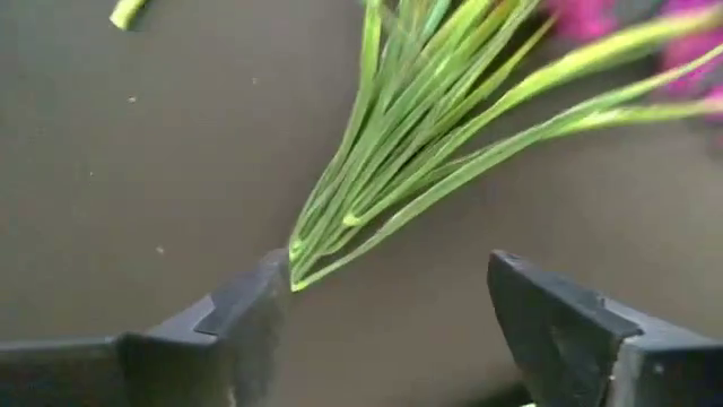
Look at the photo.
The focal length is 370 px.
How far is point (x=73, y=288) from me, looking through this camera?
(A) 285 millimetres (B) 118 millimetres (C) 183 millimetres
(C)
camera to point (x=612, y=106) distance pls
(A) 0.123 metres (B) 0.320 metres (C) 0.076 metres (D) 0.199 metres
(A)
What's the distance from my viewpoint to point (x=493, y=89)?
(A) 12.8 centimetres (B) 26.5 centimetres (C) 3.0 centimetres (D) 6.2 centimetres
(A)
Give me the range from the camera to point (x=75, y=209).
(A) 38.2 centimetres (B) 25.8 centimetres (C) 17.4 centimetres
(C)
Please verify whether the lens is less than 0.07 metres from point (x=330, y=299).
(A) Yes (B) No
(B)
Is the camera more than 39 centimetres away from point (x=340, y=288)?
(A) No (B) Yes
(A)
